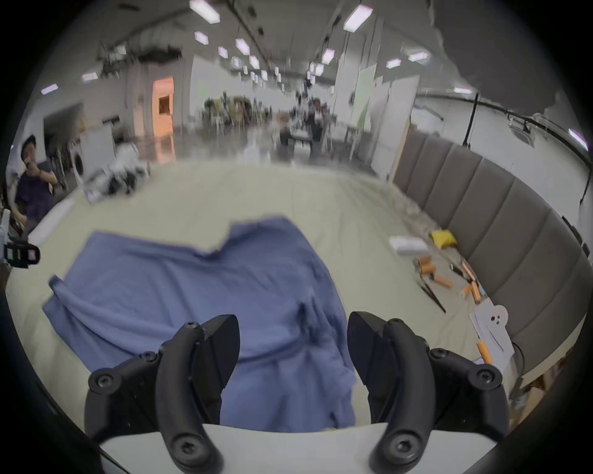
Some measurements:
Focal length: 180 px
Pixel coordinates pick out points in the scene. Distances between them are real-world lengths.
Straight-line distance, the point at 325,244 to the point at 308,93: 379 cm.
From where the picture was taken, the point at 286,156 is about 287 cm away.
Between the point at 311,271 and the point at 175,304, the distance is 25 cm.
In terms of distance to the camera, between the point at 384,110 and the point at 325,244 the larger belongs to the point at 384,110.
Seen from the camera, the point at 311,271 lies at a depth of 32 cm.
